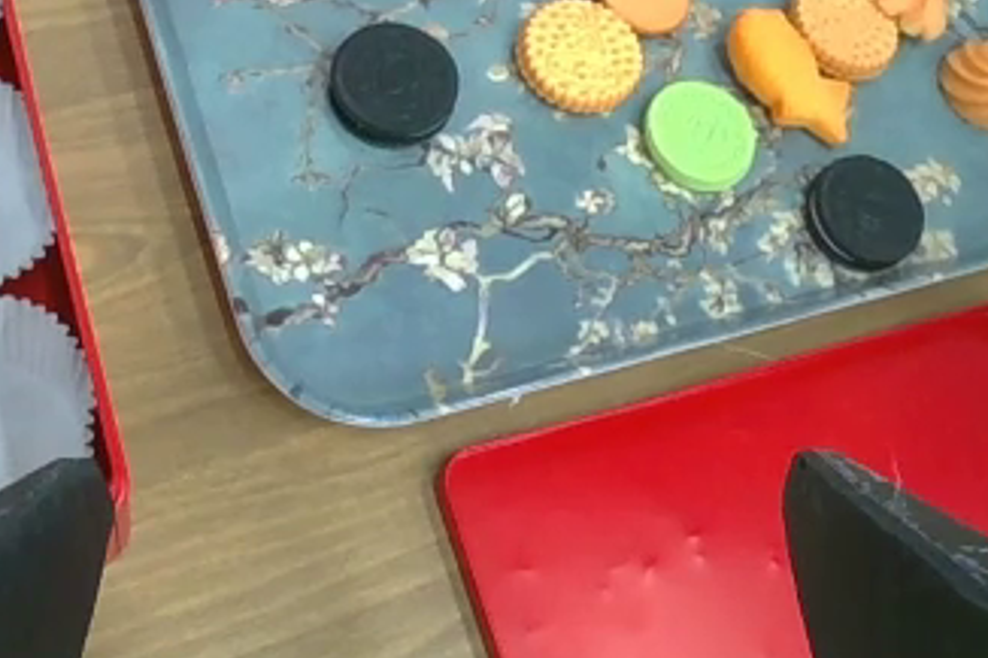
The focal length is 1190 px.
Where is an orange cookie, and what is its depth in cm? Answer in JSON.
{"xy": [577, 47], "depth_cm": 44.7}
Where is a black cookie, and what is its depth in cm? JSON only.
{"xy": [395, 77], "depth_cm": 42.8}
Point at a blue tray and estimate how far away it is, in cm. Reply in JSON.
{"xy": [510, 259], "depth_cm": 42.2}
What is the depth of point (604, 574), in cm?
39.4
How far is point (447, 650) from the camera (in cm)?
37.3
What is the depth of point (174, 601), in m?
0.360
